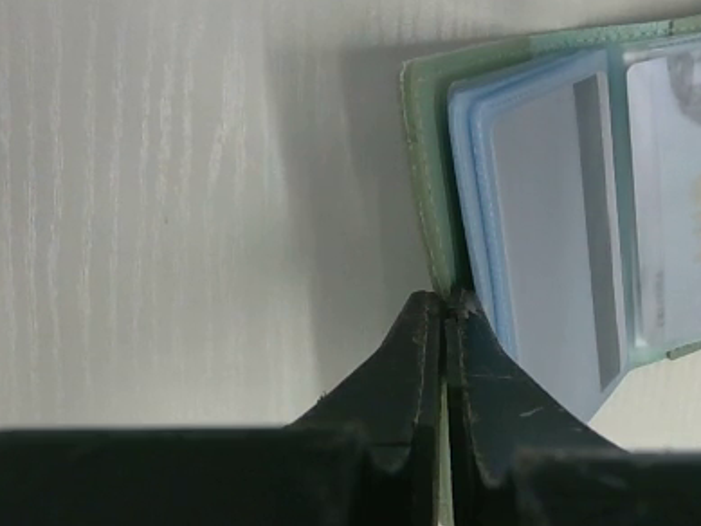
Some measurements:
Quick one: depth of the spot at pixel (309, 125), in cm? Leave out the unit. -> 16.4
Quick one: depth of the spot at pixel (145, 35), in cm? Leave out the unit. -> 14.8
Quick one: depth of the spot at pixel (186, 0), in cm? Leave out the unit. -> 14.9
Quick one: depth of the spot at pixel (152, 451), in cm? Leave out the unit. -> 3.6
